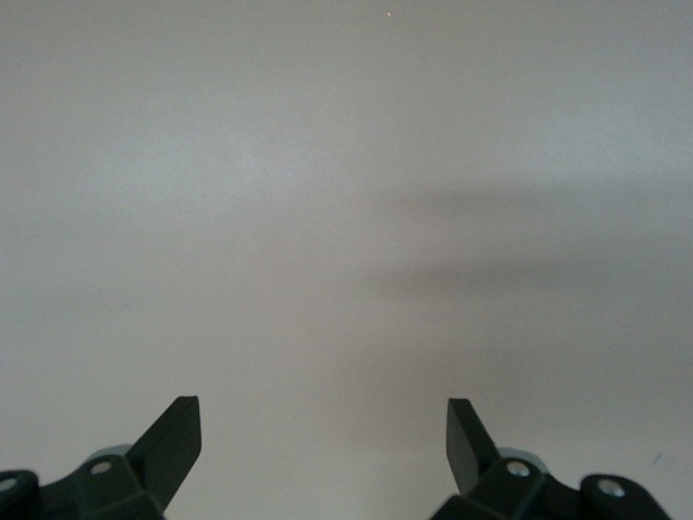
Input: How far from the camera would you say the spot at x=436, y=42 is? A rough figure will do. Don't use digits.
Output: Forty-eight centimetres
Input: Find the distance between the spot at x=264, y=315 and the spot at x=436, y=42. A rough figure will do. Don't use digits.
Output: Thirty-nine centimetres
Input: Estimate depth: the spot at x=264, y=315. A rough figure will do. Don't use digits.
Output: Fifty-five centimetres
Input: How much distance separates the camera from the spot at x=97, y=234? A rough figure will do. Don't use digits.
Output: Fifty-four centimetres
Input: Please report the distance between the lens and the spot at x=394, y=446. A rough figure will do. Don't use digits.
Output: Fifty-eight centimetres
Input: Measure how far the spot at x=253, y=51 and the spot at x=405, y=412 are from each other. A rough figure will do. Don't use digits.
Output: Forty-nine centimetres
